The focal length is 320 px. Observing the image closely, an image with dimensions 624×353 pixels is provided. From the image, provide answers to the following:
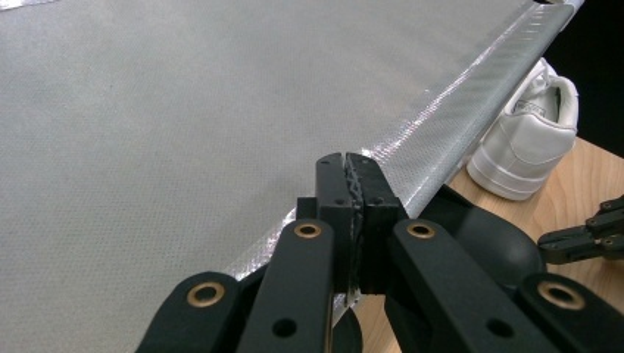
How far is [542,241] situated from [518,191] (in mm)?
74

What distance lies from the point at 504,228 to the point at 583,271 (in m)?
0.112

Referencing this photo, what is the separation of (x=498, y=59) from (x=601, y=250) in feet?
0.690

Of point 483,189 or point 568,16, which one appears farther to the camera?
point 483,189

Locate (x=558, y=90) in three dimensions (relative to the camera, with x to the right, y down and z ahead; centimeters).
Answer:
(29.5, -10.3, 37.9)

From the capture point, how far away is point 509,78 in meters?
0.172

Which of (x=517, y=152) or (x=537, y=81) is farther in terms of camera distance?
(x=537, y=81)

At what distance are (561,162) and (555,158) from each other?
0.133 meters

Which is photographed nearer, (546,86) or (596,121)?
(546,86)

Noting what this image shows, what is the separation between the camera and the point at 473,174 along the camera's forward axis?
37.8 centimetres

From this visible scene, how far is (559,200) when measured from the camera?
38.3 cm

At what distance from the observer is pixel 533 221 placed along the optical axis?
359 millimetres

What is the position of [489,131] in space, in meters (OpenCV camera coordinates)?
(0.202, -0.052, 0.363)

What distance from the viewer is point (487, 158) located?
357 mm

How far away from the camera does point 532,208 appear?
37.1cm

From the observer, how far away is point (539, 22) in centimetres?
22.2

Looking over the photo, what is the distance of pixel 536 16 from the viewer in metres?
0.231

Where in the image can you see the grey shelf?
(149,111)
